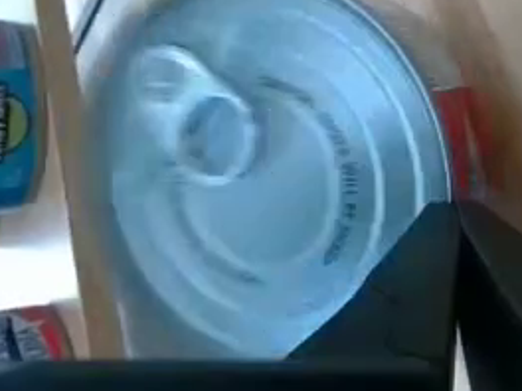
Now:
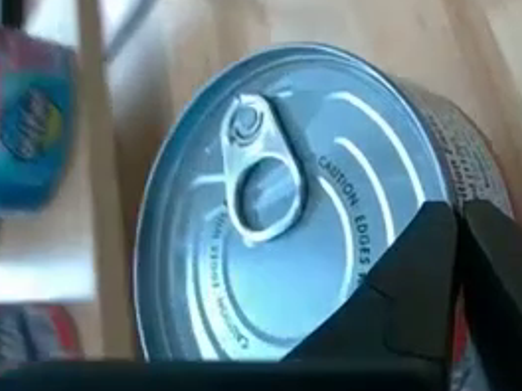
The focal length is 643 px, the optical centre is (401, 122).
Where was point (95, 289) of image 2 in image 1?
[80, 300]
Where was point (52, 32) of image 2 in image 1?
[14, 8]
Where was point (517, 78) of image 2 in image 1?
[514, 73]
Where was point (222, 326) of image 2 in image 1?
out of view
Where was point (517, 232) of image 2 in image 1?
on the gripper
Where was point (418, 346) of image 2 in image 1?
on the gripper
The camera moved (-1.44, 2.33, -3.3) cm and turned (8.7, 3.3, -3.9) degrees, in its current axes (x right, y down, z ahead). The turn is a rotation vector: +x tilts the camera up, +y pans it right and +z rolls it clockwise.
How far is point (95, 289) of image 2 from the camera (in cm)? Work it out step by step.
Match in image 1: (80, 300)
Lens distortion: small
Corrected for the turn = (80, 300) rotated by (-8.7, -3.3, 3.9) degrees = (-3, 392)
Shift in y = 392 − 289 = 103 px
Pixels from centre = 392 − 122 = 270 px
Depth = (focal length × move down − pixels from centre × move ahead) / shift = (643 × 2.33 − 270 × (-3.3)) / 103 = (1498.19 − (-891)) / 103 = 2389.19 / 103 = 23.2 cm
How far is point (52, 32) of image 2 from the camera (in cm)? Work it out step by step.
Match in image 1: (14, 8)
Lens distortion: small
Corrected for the turn = (14, 8) rotated by (-8.7, -3.3, 3.9) degrees = (-25, 77)
Shift in x = -25 − 52 = -77 px
Pixels from centre = -25 − 401 = -426 px
Depth = (focal length × move right − pixels from centre × move ahead) / shift = (643 × (-1.44) − (-426) × (-3.3)) / (-77) = (-925.92 − 1405.8) / (-77) = -2331.72 / (-77) = 30.3 cm
